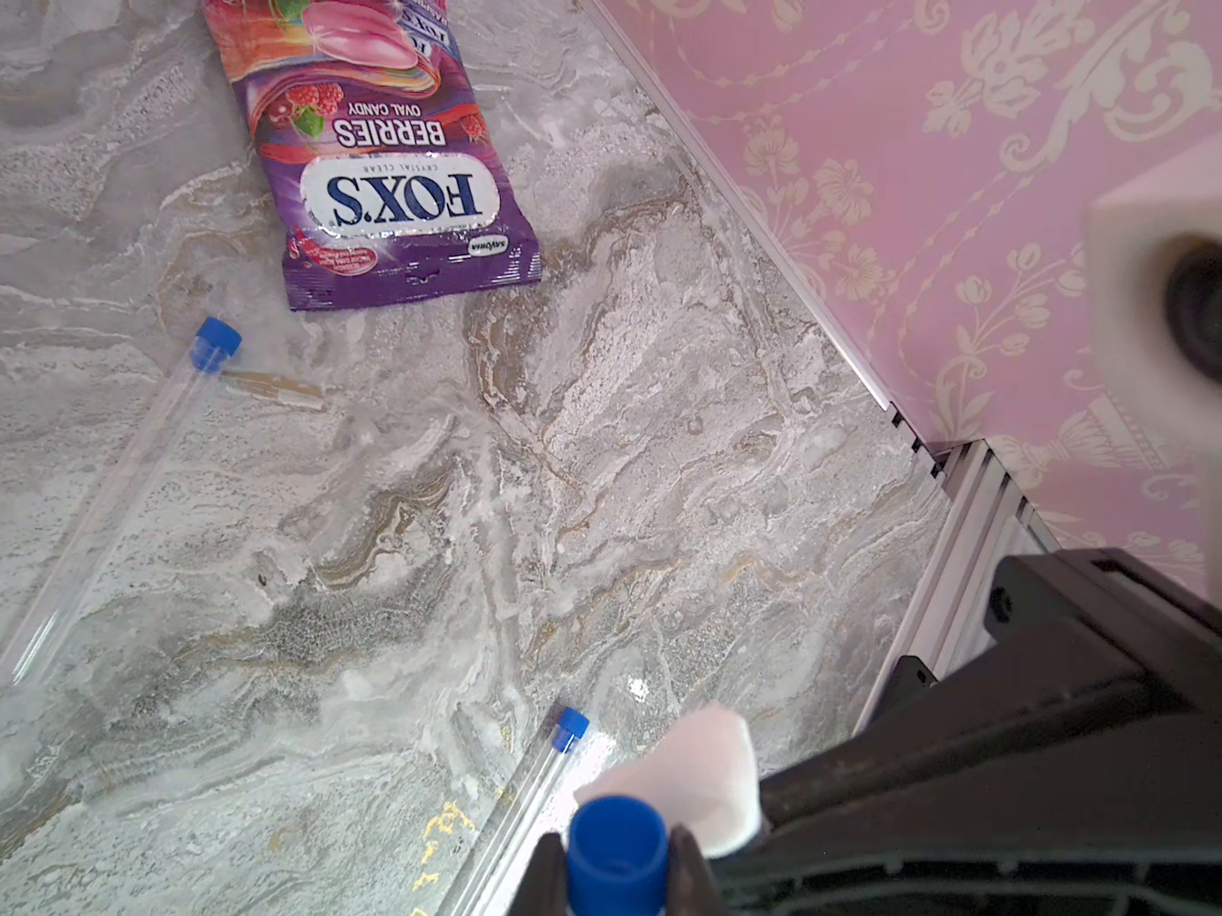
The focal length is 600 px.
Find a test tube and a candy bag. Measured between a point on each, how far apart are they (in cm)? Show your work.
Test tube: pixel (26, 660), depth: about 23.2 cm
Candy bag: pixel (390, 193), depth: about 29.4 cm
Gap in the image plane: about 23.5 cm
Depth gap = 29.4 - 23.2 = 6.2 cm
Straight-line distance = sqrt(gap in the image plane^2 + depth gap^2) = sqrt(23.5^2 + 6.2^2) = 24.3 cm
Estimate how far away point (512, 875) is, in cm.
30.4
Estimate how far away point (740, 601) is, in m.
0.395
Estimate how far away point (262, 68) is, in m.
0.273
